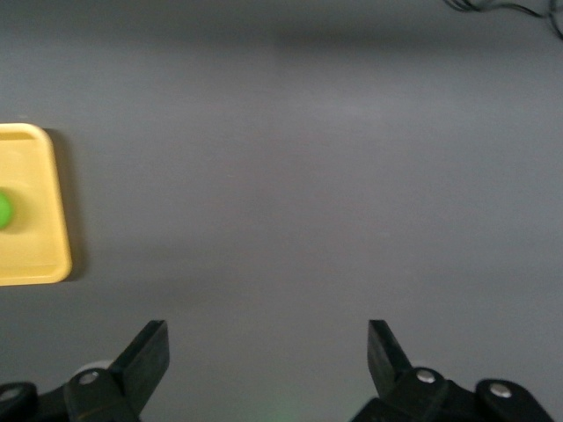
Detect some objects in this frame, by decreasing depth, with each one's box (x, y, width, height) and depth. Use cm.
1. yellow tray: [0, 124, 71, 162], 58.7 cm
2. green ball: [0, 192, 13, 37], 54.8 cm

